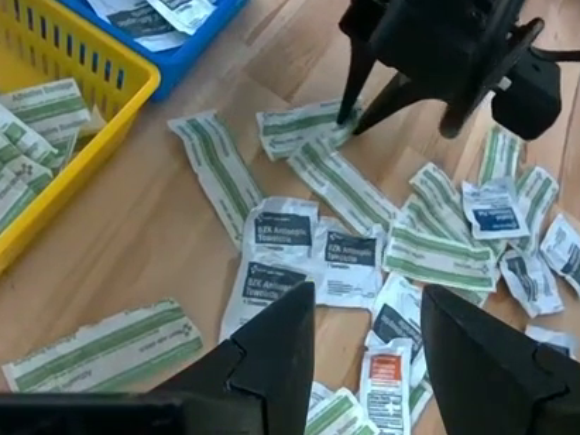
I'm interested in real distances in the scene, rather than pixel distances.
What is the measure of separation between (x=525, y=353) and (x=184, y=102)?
26.3 cm

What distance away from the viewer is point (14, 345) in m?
0.22

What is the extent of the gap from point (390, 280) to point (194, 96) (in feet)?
0.56

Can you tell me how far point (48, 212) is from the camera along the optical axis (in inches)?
8.75

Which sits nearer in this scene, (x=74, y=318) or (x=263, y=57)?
(x=74, y=318)

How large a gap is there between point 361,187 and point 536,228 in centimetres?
15.4

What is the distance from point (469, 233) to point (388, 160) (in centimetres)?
7.9

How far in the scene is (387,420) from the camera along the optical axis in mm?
254

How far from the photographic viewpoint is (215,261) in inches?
10.29

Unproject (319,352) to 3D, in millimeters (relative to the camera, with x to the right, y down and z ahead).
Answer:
(17, 78, 261)

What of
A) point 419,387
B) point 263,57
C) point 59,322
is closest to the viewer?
point 59,322

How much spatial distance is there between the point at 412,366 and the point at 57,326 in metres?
0.20

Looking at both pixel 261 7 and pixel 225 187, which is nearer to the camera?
pixel 225 187

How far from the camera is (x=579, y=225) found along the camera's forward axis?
0.36 meters

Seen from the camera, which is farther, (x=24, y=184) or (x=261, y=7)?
(x=261, y=7)

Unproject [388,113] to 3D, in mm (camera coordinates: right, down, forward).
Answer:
(66, -69, 303)

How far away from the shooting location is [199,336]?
243mm

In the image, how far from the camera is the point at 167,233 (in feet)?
0.85

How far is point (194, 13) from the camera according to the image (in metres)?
0.30

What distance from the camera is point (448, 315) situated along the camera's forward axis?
8.5 cm

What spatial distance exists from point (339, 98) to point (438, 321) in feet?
0.86

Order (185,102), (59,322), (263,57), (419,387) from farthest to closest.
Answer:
(263,57) → (185,102) → (419,387) → (59,322)

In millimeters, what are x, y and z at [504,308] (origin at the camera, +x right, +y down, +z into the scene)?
(153, 65, 311)
